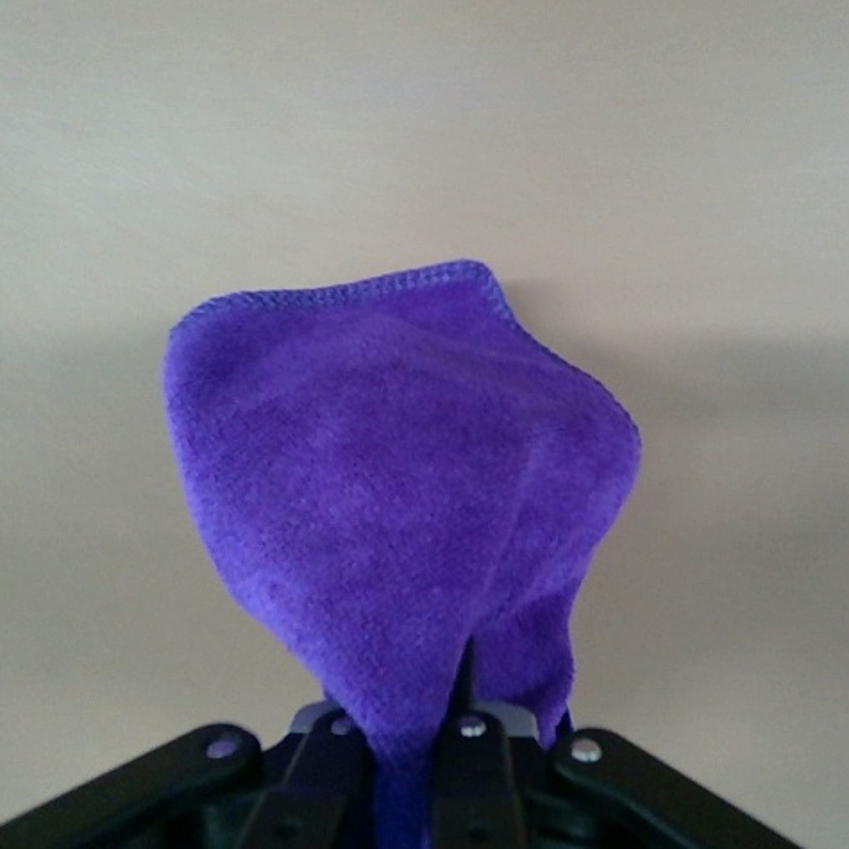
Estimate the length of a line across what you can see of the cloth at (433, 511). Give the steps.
Physical size ≈ 14.0 cm
Endpoints: (302, 290), (559, 722)
Size in the image = √((559 - 302)² + (722 - 290)²) = 503 px
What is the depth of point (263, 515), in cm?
15.8
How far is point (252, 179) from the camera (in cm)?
23.8
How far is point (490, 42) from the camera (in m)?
0.228
